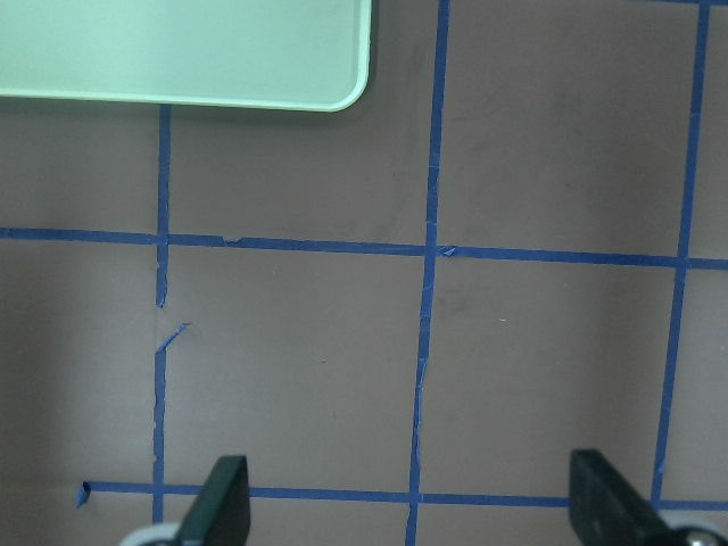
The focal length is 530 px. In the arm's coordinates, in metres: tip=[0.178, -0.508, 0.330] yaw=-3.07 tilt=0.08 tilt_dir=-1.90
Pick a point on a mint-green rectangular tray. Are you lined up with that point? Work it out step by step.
Mint-green rectangular tray: pixel (256, 54)
Spot straight below the gripper: (371, 327)
Error right in the picture ≈ -0.096 m
Error up in the picture ≈ 0.244 m
Picture right, in the arm's axes = (cos(yaw), sin(yaw)) = (cos(-3.07), sin(-3.07)) = (-0.997, -0.072)
Picture up, in the arm's axes = (-sin(yaw), cos(yaw)) = (0.072, -0.997)
Move = error right * picture right + error up * picture up = -0.096 * (-0.997, -0.072) + 0.244 * (0.072, -0.997) = (0.113, -0.236) m
Target = tip + move = (0.178, -0.508) + (0.113, -0.236) = (0.291, -0.744) m
Length of the move = sqrt(0.113^2 + (-0.236)^2) = 0.262 m
Lined up (within 0.02 m)? 0.262 >= 0.02, so no
